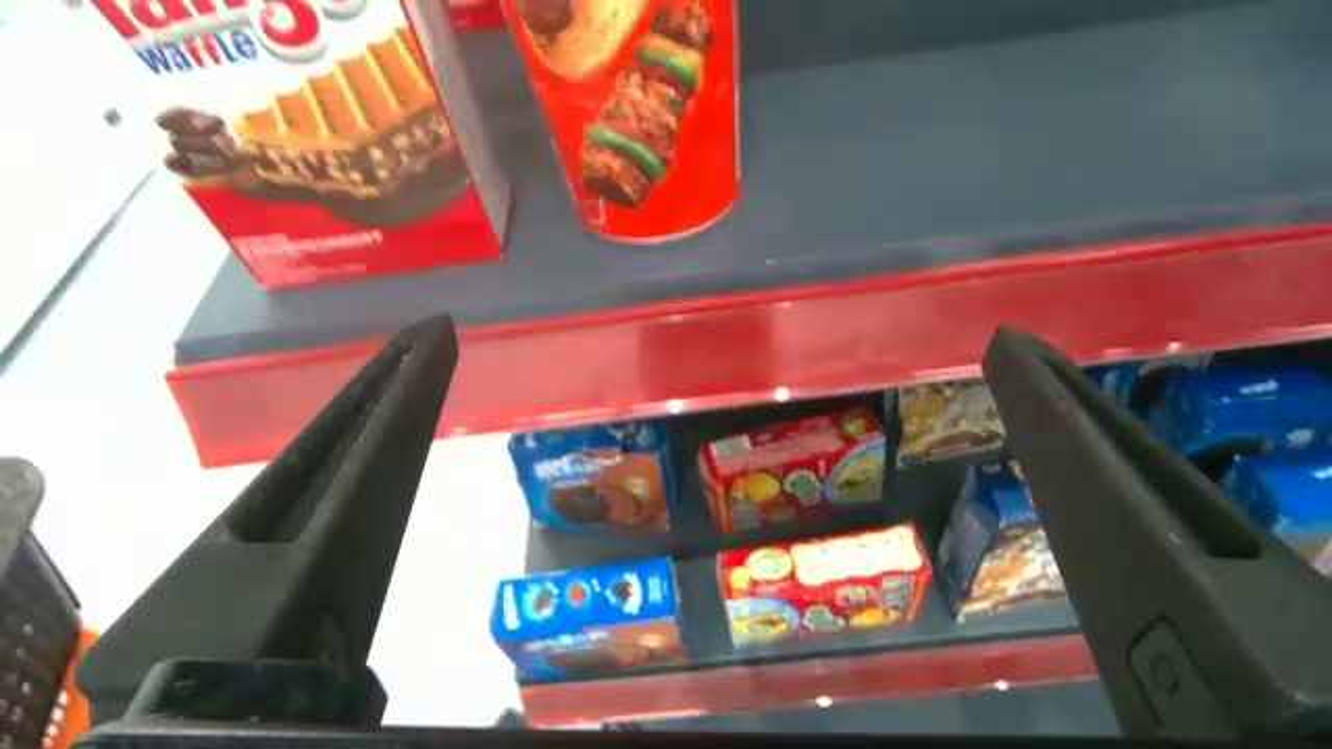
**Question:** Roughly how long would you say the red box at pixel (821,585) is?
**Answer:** 0.139 m

